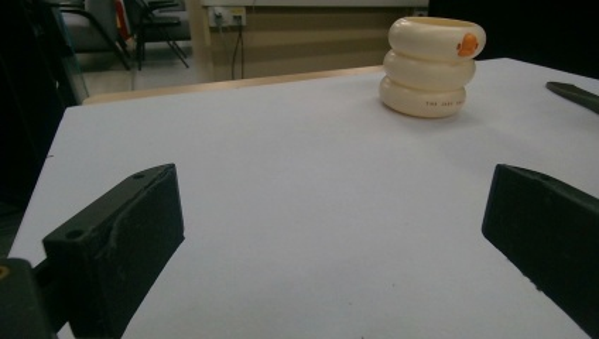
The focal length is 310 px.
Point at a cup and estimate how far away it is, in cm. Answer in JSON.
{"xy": [433, 67], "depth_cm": 32.6}
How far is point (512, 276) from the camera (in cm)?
17.2
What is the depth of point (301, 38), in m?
1.628
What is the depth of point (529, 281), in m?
0.168
